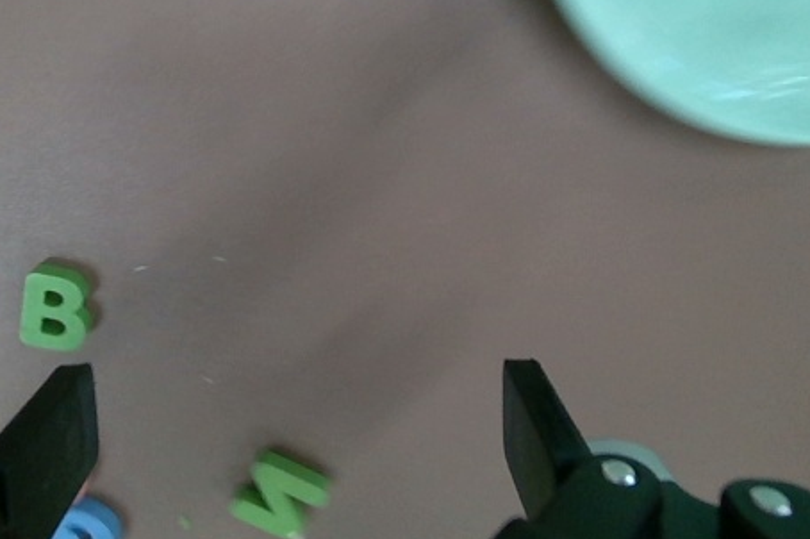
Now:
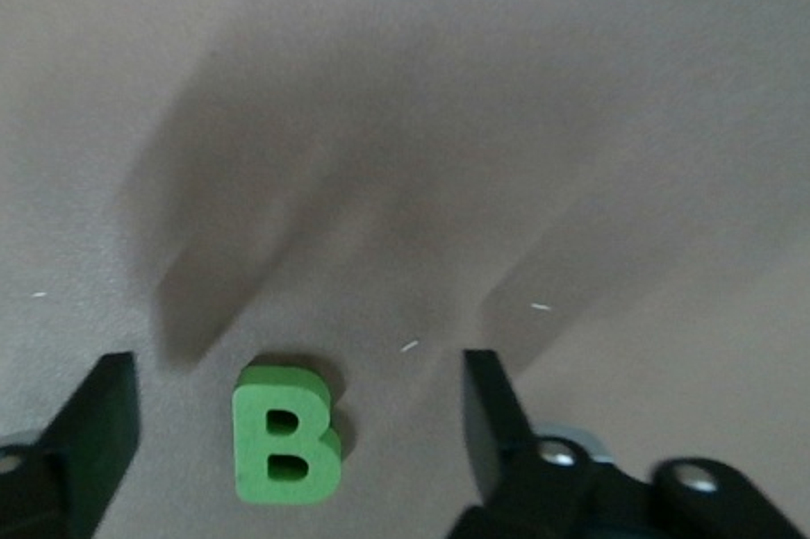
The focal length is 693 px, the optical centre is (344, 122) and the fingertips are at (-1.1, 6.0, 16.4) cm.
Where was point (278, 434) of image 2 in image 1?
[50, 305]
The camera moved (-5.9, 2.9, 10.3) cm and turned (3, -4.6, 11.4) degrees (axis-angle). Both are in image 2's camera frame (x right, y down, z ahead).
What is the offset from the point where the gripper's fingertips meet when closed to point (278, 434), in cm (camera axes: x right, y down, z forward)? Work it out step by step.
Same point in image 1: (50, 305)
Lens distortion: small
With the camera's turn undone = (50, 305) rotated by (-3, 4.6, -11.4) degrees = (153, 387)
Shift in x = 153 - 278 = -125 px
Pixels from centre = 153 - 344 = -191 px
Depth = (focal length · move right - pixels from centre · move ahead) / shift = (693 · (-5.9) - (-191) · 10.3) / (-125) = (-4088.7 - (-1967.3)) / (-125) = -2121.4 / (-125) = 17.0 cm
Right of the camera = (x - centre x) · depth / focal length = (278 - 344) · 17.0 / 693 = -1.6 cm
Down from the camera = (y - centre y) · depth / focal length = (434 - 122) · 17.0 / 693 = 7.7 cm
From the fingertips = (right, down, depth) - fingertips = (-1.6, 7.7, 17.0) - (-1.1, 6.0, 16.4) = (-0.5, 1.7, 0.6) cm
Would the fingertips close on that exact spot? maybe
